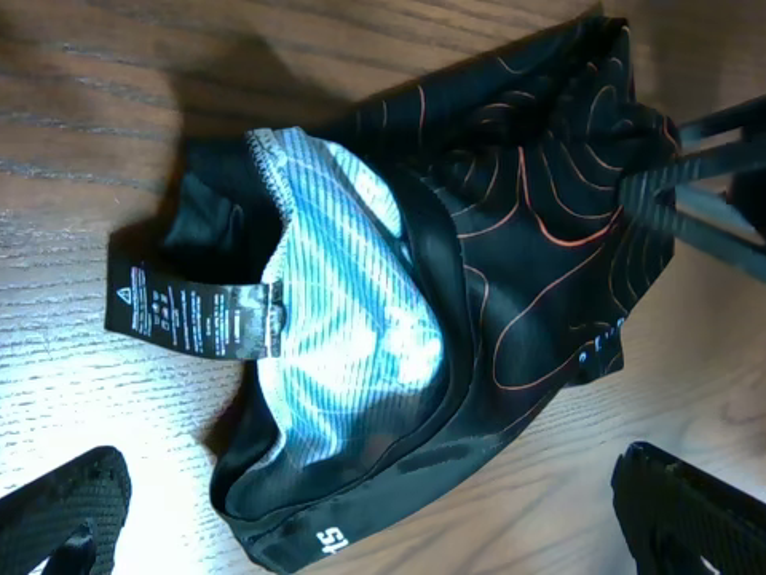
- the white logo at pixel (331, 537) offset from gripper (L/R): Left: 1.6 centimeters
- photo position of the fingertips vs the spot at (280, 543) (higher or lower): Higher
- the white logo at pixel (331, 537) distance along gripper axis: 6.8 centimeters
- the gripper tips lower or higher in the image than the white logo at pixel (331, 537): Higher
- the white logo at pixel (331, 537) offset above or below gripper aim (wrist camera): Down: 10.4 centimeters
